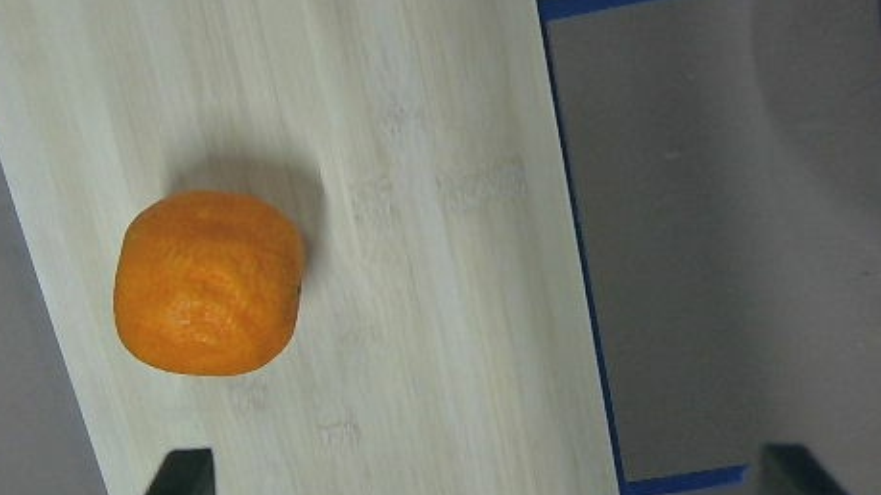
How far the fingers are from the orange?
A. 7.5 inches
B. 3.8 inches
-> A. 7.5 inches
